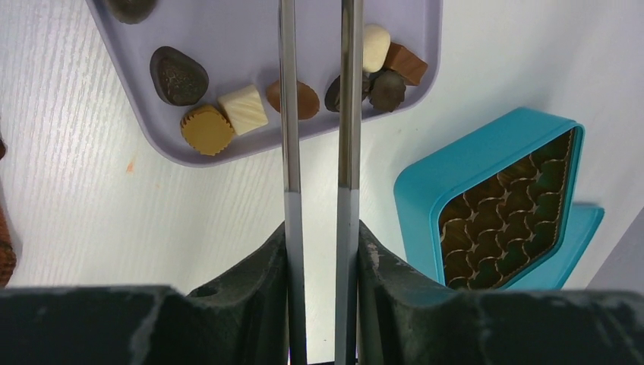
**Question:** Along the tool's pointing axis, how far past the tip is the chocolate seen at (180, 76), in centimetres? Roughly is fine.
**Answer:** About 8 centimetres along the axis.

**Question:** How far is it from the fingertips to the lilac tray seen at (222, 30), in centimetres? Roughly is fine.
**Answer:** 13 centimetres, roughly.

**Question:** Looking at the image, how far left or right of the fingertips is the chocolate seen at (180, 76), in centimetres? Roughly is fine.
**Answer:** Close to 8 centimetres to the left.

